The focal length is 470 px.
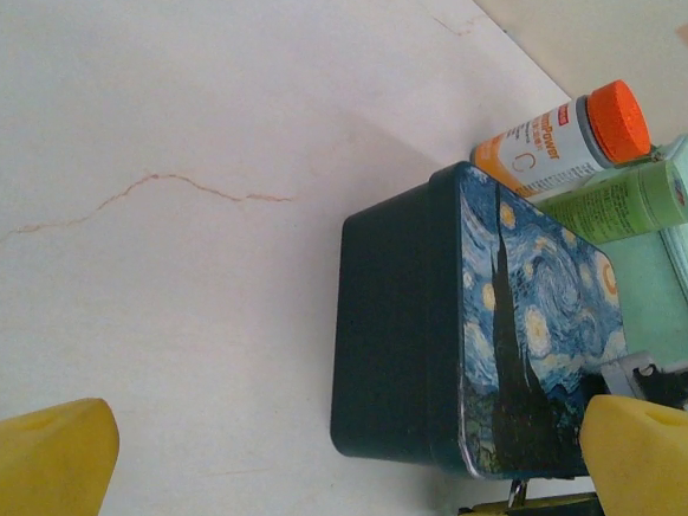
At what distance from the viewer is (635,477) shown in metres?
0.079

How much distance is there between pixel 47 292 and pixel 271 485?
0.373 ft

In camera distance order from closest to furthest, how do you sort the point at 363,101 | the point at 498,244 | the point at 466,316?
the point at 466,316 < the point at 498,244 < the point at 363,101

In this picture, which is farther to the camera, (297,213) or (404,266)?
(297,213)

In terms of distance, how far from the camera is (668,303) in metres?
0.404

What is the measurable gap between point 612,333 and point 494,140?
0.174 m

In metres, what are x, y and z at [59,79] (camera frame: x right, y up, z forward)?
(-0.107, 0.067, 0.171)

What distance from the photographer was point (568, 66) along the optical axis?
0.568m

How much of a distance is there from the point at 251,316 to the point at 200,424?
0.048 metres

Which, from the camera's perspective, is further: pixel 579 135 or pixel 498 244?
pixel 579 135

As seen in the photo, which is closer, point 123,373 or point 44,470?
point 44,470

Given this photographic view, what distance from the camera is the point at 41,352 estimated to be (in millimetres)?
149

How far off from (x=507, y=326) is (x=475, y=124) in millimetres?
255

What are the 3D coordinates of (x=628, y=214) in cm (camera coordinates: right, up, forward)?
(21.5, 3.3, 35.0)

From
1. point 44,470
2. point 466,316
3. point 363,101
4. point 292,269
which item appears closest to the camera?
point 44,470

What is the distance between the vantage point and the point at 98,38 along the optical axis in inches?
7.27

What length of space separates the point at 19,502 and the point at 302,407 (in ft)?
0.482

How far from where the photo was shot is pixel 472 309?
16.2cm

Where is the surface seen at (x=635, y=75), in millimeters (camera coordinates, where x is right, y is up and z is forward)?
(368, 231, 578)

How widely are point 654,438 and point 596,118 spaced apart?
0.896 ft

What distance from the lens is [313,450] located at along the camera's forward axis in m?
0.209

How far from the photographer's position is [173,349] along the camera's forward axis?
17.8cm

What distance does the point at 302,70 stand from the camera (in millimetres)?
260
